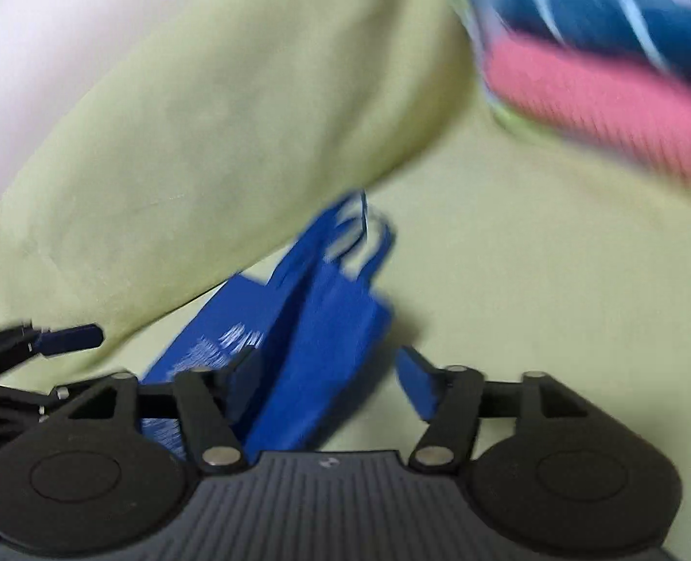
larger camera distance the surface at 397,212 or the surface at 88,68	the surface at 88,68
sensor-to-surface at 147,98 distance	42.4 centimetres
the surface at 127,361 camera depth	52.2 centimetres
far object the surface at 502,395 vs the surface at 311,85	the surface at 311,85
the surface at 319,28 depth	39.4 centimetres
